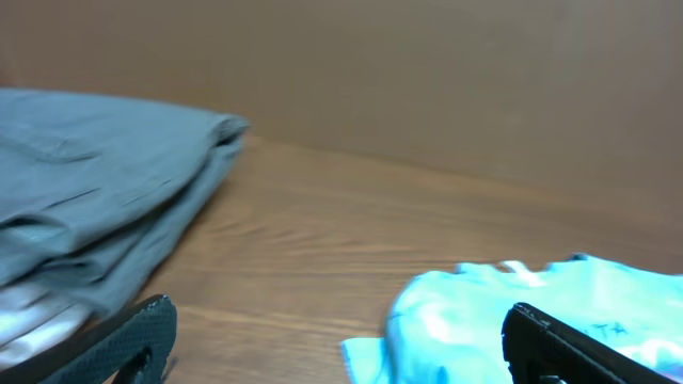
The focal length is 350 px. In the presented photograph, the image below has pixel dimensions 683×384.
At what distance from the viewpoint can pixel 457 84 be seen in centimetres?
57.0

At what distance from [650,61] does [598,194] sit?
0.263m

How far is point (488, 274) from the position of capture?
1.290ft

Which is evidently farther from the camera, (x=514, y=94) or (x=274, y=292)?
(x=514, y=94)

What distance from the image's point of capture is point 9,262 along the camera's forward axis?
0.190 meters

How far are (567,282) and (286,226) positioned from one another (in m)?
0.354

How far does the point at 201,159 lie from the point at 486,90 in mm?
473

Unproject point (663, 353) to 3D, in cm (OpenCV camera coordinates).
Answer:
(32.6, 16.3, 35.1)

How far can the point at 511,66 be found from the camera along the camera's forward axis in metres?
0.558

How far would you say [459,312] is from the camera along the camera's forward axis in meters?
0.332

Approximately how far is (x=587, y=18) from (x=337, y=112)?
40.9cm

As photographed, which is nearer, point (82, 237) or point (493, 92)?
point (82, 237)

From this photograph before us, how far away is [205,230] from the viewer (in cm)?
36.1

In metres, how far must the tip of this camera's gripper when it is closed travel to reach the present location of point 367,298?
0.248

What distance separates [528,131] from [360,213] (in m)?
0.379

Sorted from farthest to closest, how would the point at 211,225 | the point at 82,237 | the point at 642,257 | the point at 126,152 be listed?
the point at 642,257, the point at 211,225, the point at 126,152, the point at 82,237

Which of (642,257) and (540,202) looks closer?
(642,257)

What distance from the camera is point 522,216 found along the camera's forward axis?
566mm

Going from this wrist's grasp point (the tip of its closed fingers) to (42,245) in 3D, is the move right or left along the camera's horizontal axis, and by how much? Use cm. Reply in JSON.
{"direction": "left", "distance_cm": 17.1}

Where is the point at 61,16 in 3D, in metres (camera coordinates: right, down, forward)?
(-0.398, -0.250, 0.484)

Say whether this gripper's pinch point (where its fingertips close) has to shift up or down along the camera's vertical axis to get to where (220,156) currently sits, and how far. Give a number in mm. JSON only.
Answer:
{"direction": "up", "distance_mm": 73}

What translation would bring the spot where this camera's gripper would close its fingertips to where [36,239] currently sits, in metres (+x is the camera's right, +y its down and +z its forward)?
(-0.174, -0.008, 0.100)

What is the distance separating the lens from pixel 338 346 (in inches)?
11.05

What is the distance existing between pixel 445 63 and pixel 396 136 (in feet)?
0.465

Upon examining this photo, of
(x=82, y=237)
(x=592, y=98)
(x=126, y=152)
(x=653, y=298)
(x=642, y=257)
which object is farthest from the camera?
(x=592, y=98)

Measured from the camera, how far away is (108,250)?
0.751 ft

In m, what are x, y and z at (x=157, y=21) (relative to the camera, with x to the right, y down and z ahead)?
(-0.268, -0.247, 0.494)
